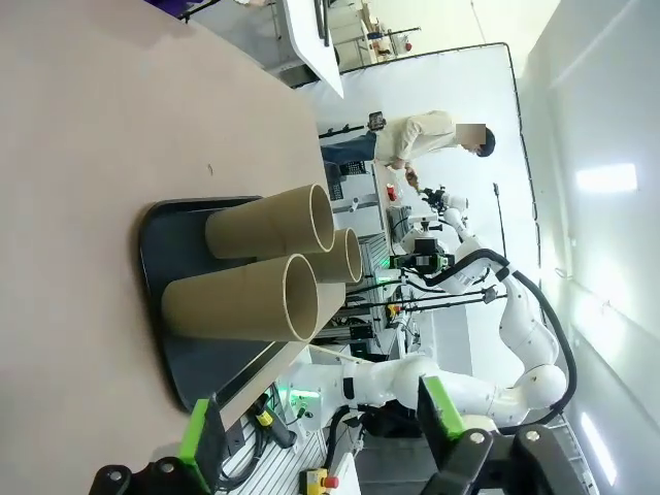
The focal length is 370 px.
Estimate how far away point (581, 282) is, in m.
3.00
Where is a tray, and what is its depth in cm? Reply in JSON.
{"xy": [202, 366], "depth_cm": 42.3}
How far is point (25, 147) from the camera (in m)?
0.23
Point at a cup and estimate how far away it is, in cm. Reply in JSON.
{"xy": [290, 222], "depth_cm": 42.5}
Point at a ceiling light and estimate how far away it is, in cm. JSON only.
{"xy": [613, 177], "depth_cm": 235.2}
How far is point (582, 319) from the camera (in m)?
2.95
